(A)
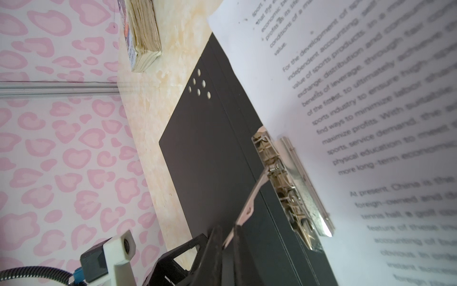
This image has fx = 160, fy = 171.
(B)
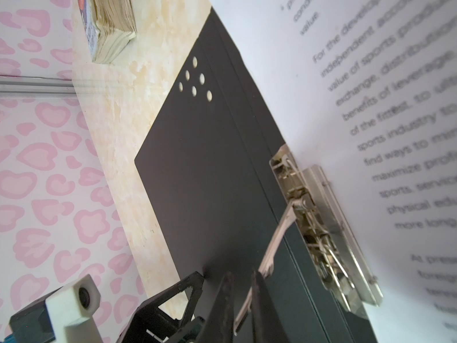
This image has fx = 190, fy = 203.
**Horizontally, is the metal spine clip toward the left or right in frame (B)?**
right

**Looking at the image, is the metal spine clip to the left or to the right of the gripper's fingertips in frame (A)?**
right

